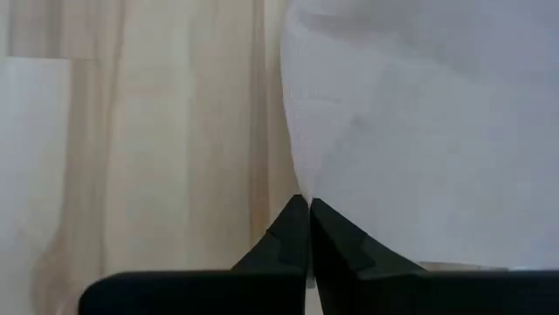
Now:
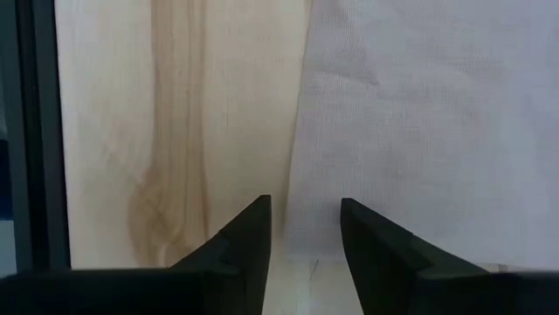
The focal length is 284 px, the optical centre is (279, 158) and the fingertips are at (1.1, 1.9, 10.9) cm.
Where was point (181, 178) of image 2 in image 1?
[82, 243]
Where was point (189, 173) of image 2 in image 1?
[90, 239]
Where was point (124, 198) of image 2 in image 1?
[29, 263]
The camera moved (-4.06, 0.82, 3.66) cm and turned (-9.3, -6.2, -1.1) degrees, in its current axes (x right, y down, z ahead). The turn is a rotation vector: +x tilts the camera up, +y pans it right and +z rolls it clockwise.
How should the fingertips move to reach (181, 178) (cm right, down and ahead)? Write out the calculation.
In image 1: (82, 243)
Lens distortion: small
With the camera's turn undone = (82, 243) rotated by (9.3, 6.2, 1.1) degrees = (129, 188)
Shift in x = 129 - 181 = -52 px
Pixels from centre = 129 - 279 = -150 px
Depth = (focal length × move right - pixels from centre × move ahead) / shift = (284 × (-4.06) - (-150) × 3.66) / (-52) = (-1153.04 - (-549)) / (-52) = -604.04 / (-52) = 11.6 cm
Right of the camera = (x - centre x) × depth / focal length = (181 - 279) × 11.6 / 284 = -4.0 cm
Down from the camera = (y - centre y) × depth / focal length = (178 - 158) × 11.6 / 284 = 0.8 cm
Offset = (right, down, depth) - fingertips = (-4.0, 0.8, 11.6) - (1.1, 1.9, 10.9) = (-5.1, -1.1, 0.7) cm
Is that point where the fingertips would close? no
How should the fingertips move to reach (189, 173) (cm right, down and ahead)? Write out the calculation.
In image 1: (90, 239)
Lens distortion: small
With the camera's turn undone = (90, 239) rotated by (9.3, 6.2, 1.1) degrees = (135, 185)
Shift in x = 135 - 189 = -54 px
Pixels from centre = 135 - 279 = -144 px
Depth = (focal length × move right - pixels from centre × move ahead) / shift = (284 × (-4.06) - (-144) × 3.66) / (-54) = (-1153.04 - (-527.04)) / (-54) = -626 / (-54) = 11.6 cm
Right of the camera = (x - centre x) × depth / focal length = (189 - 279) × 11.6 / 284 = -3.7 cm
Down from the camera = (y - centre y) × depth / focal length = (173 - 158) × 11.6 / 284 = 0.6 cm
Offset = (right, down, depth) - fingertips = (-3.7, 0.6, 11.6) - (1.1, 1.9, 10.9) = (-4.8, -1.3, 0.7) cm
Is that point where the fingertips would close? maybe
